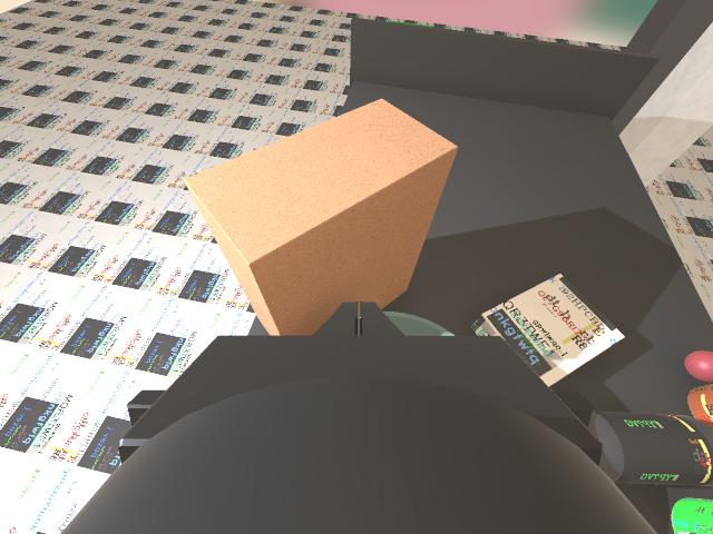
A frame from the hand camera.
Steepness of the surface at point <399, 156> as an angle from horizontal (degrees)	0 degrees
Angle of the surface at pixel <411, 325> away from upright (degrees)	1 degree
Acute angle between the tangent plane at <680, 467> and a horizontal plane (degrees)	36 degrees
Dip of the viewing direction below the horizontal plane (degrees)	56 degrees
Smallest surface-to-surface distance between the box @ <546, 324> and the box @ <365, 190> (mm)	105 millimetres
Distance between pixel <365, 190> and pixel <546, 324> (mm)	323 millimetres
